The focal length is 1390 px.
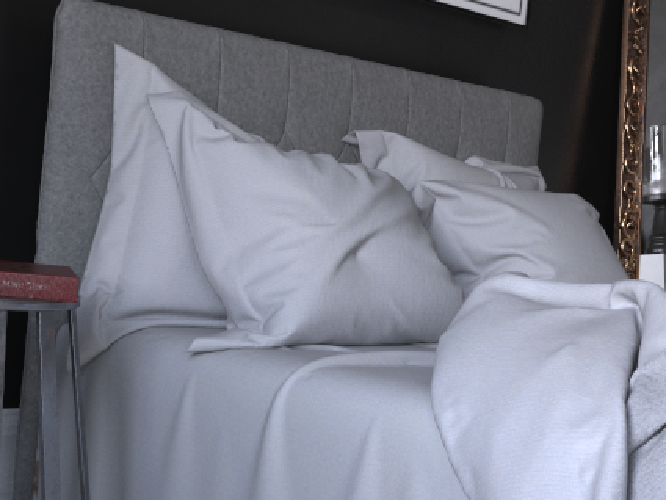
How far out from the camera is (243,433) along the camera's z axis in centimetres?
275

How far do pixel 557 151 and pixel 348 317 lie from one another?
198cm

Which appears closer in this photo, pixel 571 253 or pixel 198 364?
pixel 198 364

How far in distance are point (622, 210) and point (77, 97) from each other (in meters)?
2.27

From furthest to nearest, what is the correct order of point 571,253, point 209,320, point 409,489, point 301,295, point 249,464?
1. point 571,253
2. point 209,320
3. point 301,295
4. point 249,464
5. point 409,489

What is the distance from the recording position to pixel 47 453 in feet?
8.36

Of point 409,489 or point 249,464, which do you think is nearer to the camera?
point 409,489

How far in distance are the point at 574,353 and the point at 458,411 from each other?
222mm

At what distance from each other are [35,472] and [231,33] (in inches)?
46.3

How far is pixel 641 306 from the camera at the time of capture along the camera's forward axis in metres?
2.55

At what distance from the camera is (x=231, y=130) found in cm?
328

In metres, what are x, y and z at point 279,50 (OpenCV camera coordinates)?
(-0.14, -0.52, 3.68)

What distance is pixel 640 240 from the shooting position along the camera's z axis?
4905 millimetres

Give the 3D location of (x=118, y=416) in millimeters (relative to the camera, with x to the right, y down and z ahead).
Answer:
(-455, 357, 3046)

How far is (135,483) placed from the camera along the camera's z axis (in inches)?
118

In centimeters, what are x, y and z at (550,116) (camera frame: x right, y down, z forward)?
(75, -46, 474)

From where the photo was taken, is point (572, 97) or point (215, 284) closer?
point (215, 284)

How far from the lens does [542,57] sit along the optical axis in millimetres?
4674

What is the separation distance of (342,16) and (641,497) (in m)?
2.30

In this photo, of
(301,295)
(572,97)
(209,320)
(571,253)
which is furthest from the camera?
(572,97)

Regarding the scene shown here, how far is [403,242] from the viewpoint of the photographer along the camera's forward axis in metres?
3.18

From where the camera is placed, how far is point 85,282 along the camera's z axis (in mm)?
3182

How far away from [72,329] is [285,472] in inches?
18.8
